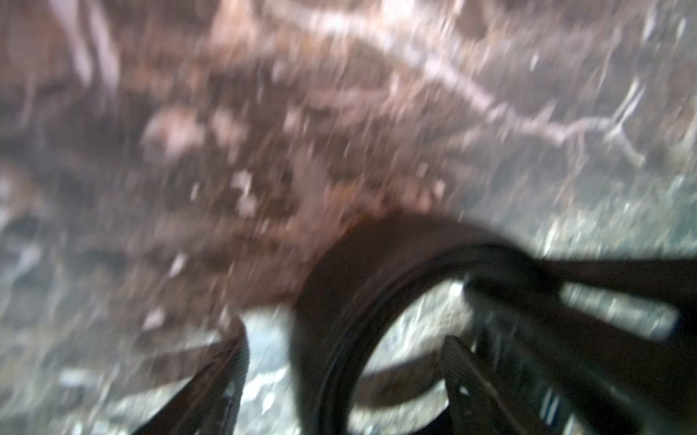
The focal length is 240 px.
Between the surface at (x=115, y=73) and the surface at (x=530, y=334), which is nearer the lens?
surface at (x=115, y=73)

